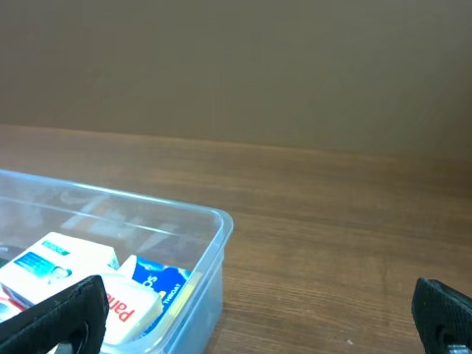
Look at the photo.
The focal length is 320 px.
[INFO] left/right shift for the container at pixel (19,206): 26.5cm to the left
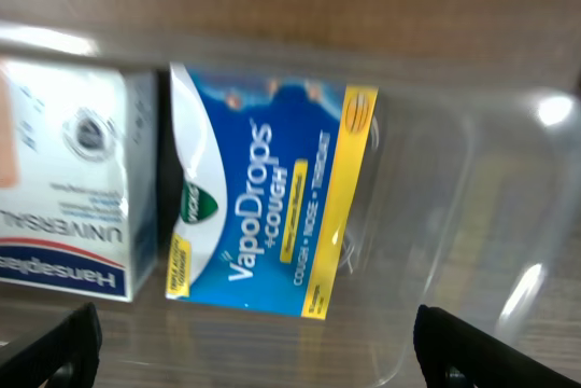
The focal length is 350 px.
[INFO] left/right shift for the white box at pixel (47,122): 8.7cm to the left
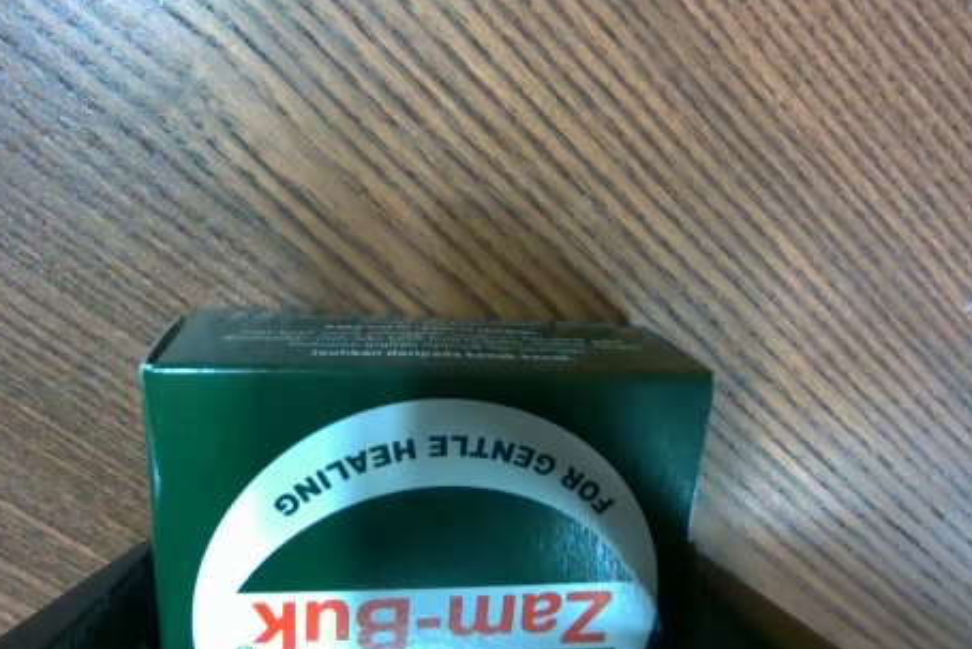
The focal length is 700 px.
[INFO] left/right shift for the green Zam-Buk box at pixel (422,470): 0.1cm to the right
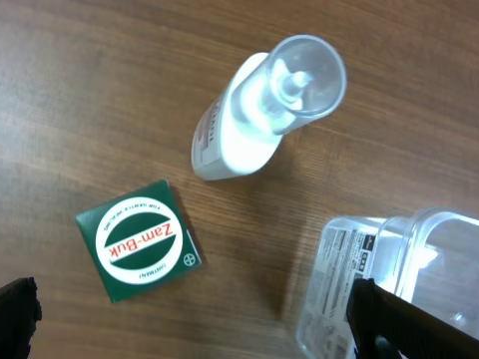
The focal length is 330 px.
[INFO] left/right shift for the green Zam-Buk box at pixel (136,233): 3.8cm to the left
